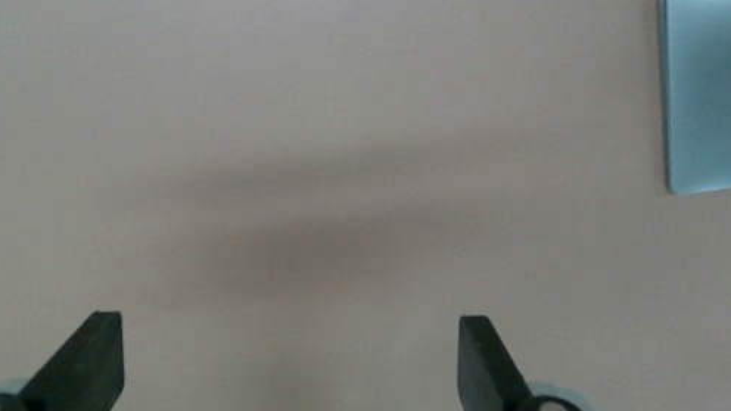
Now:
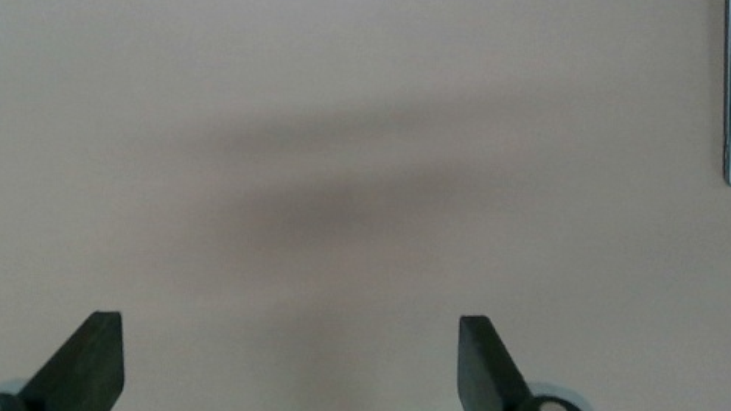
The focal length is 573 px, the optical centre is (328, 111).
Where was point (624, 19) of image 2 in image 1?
[567, 36]
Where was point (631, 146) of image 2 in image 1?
[579, 157]
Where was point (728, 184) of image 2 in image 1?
[671, 193]
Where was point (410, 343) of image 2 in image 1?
[373, 358]
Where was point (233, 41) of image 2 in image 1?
[197, 59]
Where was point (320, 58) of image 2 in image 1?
[281, 74]
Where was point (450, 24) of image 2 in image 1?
[405, 41]
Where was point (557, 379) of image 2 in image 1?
hidden
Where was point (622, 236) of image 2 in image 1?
[575, 245]
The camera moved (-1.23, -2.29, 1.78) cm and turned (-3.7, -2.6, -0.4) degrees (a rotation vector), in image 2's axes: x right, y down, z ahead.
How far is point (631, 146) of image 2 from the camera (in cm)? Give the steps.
In image 1: (579, 157)
Lens distortion: small
Corrected for the turn = (579, 157) rotated by (3.7, 2.6, 0.4) degrees = (610, 122)
Shift in y = 122 - 146 = -24 px
Pixels from centre = 122 - 111 = 11 px
Depth = (focal length · move down - pixels from centre · move ahead) / shift = (573 · (-2.29) - 11 · 1.78) / (-24) = (-1312.17 - 19.58) / (-24) = -1331.75 / (-24) = 55.5 cm
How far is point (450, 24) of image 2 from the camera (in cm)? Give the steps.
In image 1: (405, 41)
Lens distortion: small
Corrected for the turn = (405, 41) rotated by (3.7, 2.6, 0.4) degrees = (433, 3)
Shift in y = 3 - 24 = -21 px
Pixels from centre = 3 - 111 = -108 px
Depth = (focal length · move down - pixels from centre · move ahead) / shift = (573 · (-2.29) - (-108) · 1.78) / (-21) = (-1312.17 - (-192.24)) / (-21) = -1119.93 / (-21) = 53.3 cm
